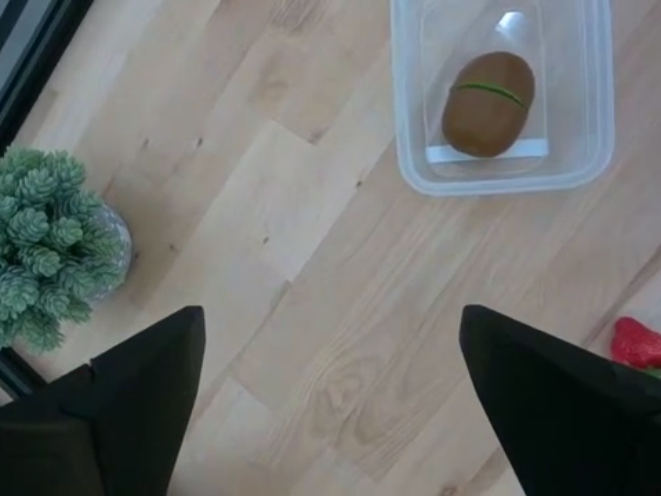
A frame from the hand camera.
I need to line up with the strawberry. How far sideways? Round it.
Probably 8 in right.
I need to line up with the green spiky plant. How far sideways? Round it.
Probably 8 in left.
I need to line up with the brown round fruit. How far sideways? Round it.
Probably 4 in right.
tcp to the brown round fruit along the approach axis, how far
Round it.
Around 8 in forward.
